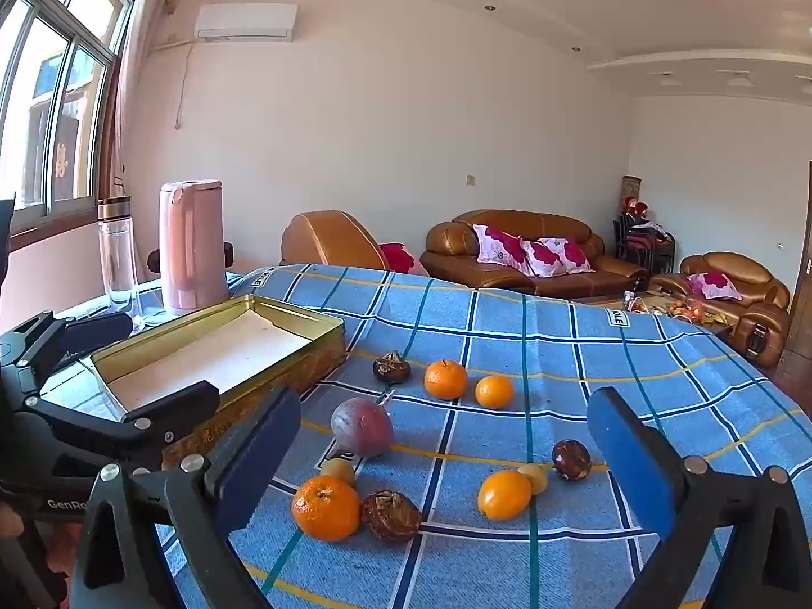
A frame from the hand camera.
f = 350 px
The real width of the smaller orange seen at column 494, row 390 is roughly four centimetres.
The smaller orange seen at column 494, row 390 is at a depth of thirty-four centimetres.
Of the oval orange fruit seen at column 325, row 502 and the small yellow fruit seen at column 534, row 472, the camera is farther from the small yellow fruit.
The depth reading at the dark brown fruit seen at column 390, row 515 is eighteen centimetres.
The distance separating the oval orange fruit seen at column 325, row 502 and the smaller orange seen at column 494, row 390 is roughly twenty-one centimetres.
